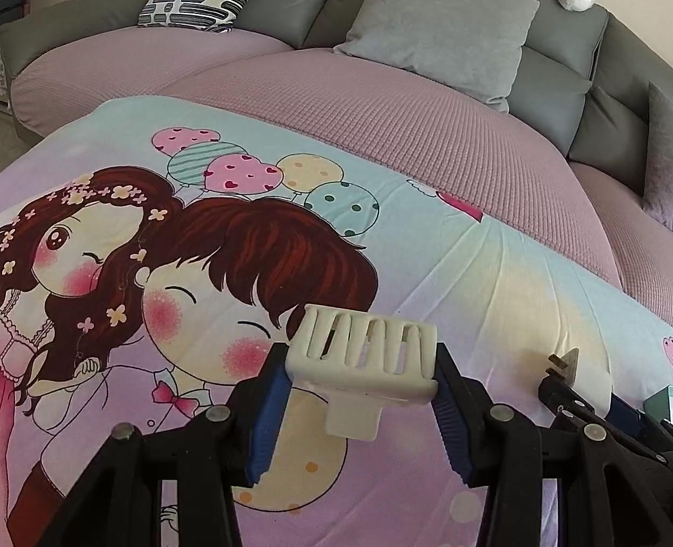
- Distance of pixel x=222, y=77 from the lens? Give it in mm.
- 416 mm.
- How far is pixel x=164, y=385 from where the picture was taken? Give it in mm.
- Somewhere near 142 mm.
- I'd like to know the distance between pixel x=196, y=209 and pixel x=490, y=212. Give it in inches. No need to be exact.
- Best guess: 11 in.
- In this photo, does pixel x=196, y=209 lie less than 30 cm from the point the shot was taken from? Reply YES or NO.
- YES.
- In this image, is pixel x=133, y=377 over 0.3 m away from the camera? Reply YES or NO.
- NO.
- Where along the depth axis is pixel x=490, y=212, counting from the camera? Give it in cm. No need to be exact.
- The depth is 32 cm.
